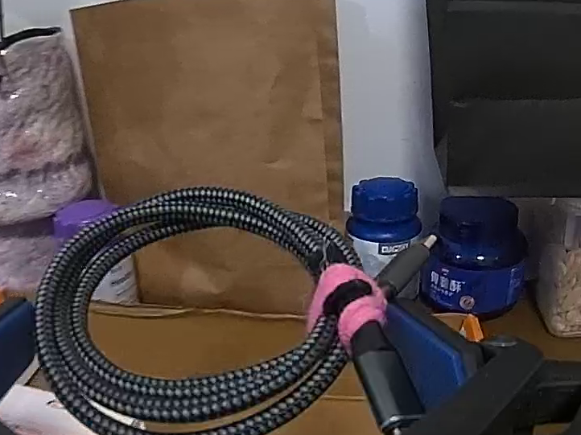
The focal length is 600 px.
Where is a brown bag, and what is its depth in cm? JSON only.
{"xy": [210, 83], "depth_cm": 43.7}
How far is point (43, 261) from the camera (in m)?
0.50
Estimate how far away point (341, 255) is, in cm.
14.6
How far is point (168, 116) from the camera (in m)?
0.46
